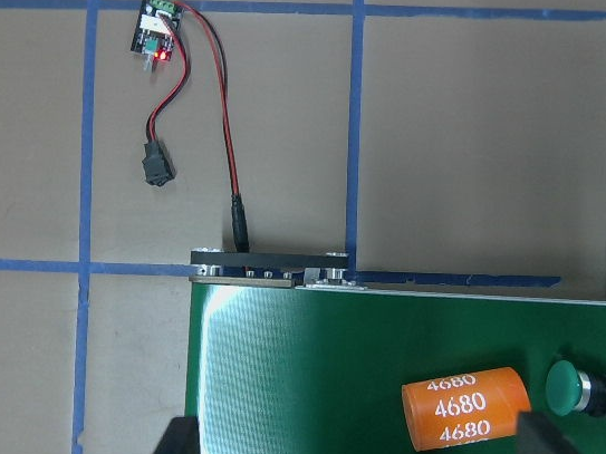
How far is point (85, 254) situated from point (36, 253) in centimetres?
4.5

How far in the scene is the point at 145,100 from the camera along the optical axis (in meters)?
0.473

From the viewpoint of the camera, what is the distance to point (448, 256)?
18.27 inches

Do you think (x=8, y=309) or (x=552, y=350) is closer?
(x=552, y=350)

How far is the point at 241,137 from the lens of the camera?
47.0cm

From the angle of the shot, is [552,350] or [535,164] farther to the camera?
[535,164]

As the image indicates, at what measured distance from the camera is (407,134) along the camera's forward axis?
0.464m

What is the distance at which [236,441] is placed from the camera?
0.383 metres

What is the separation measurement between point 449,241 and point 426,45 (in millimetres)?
175

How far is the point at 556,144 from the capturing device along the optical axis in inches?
18.07

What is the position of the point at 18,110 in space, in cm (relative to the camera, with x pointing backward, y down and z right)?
(-47.8, -10.4, -25.5)

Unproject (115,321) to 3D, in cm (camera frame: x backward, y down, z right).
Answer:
(-47.7, 8.6, -17.0)

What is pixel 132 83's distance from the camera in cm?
47.4

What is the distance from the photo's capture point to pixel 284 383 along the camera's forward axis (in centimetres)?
38.3

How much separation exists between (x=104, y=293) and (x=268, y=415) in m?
0.197

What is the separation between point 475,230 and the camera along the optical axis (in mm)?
463

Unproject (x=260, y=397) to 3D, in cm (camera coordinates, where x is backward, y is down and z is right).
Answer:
(-38.3, 12.6, -3.1)

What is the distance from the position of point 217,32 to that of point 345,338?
29.0 cm

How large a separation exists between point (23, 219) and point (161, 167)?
0.450 ft

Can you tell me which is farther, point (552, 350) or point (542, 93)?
point (542, 93)

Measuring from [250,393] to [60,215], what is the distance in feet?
0.796
